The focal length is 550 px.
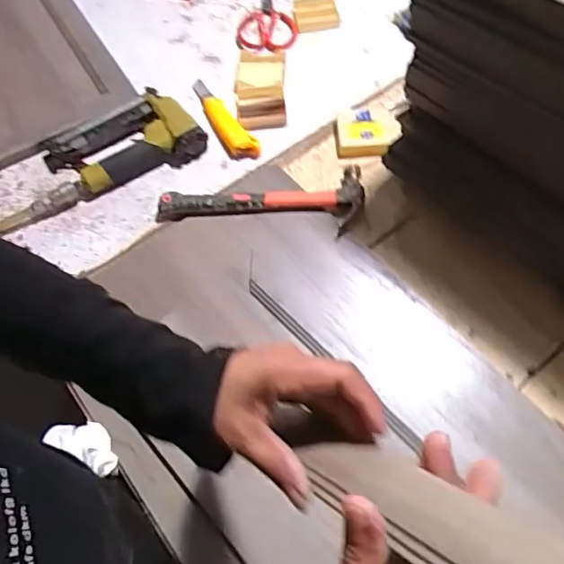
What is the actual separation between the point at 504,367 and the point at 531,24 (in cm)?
34.0

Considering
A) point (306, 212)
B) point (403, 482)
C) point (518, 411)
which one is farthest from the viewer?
point (306, 212)

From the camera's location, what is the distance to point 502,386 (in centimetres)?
59.6

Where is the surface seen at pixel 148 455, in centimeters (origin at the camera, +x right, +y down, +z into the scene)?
(-13.7, 17.8, 57.0)

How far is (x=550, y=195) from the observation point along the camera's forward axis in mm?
595

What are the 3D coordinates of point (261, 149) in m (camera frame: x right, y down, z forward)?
(-0.029, -0.190, 0.798)

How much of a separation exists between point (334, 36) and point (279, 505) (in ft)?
2.33

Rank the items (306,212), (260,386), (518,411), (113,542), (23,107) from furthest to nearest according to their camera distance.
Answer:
(23,107) → (306,212) → (518,411) → (113,542) → (260,386)

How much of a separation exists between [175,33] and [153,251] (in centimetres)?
41.7

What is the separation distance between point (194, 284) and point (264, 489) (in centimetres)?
25.6

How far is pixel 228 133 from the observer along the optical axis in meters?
0.76

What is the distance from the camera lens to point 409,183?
71.2 centimetres

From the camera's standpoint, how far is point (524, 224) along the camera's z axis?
0.63 metres

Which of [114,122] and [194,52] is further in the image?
[194,52]

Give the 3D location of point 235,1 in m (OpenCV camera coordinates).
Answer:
(-0.077, -0.469, 0.926)

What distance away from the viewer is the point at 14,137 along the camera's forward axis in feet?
2.63

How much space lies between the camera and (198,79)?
83.7cm

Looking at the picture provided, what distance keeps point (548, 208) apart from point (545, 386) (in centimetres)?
19.2

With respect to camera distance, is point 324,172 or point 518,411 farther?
point 324,172

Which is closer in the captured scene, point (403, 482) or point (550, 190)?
point (403, 482)

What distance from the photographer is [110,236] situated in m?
0.71

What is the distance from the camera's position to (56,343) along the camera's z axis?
377 millimetres

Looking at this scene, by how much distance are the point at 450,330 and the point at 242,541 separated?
1.023ft
